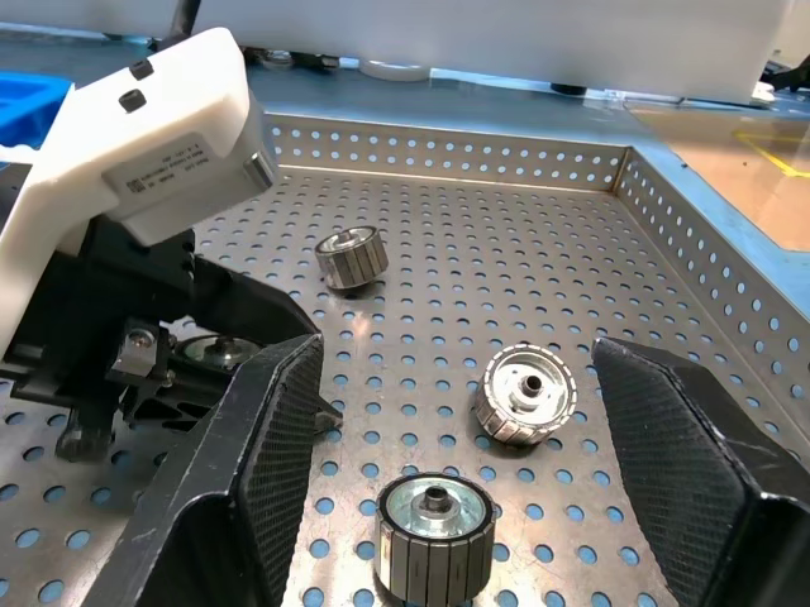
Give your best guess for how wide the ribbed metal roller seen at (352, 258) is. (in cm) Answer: Roughly 3.4 centimeters.
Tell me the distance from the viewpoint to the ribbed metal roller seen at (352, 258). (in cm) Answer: Roughly 25.2 centimeters.
